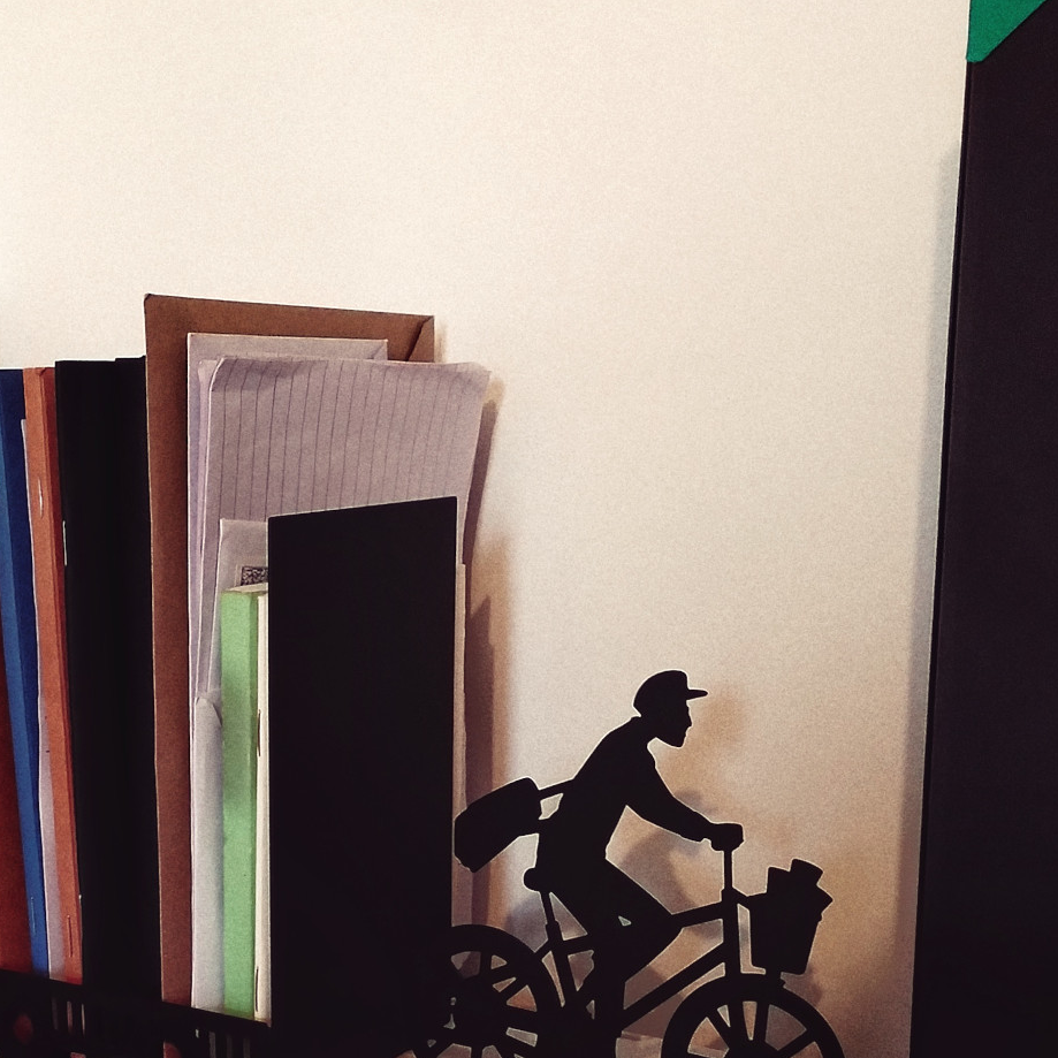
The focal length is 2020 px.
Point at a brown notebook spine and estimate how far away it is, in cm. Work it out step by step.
Location: (52, 649)
Edges: (39, 367), (74, 984)
Span in the image = sqrt((74 - 39)**2 + (984 - 367)**2) = 618 px
True span ~ 19.3 cm
Depth = focal length * true span / span in the image = 2020 * 19.3 / 618 = 63.1 cm
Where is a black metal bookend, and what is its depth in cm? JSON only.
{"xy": [586, 977], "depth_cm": 63.2}
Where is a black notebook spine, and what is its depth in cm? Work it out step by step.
Location: (108, 665)
Edges: (100, 362), (121, 990)
Span in the image = sqrt((121 - 100)**2 + (990 - 362)**2) = 628 px
True span ~ 19.7 cm
Depth = focal length * true span / span in the image = 2020 * 19.7 / 628 = 63.4 cm
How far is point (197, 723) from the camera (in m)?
0.61
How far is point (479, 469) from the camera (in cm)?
71.6
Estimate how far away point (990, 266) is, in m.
0.49
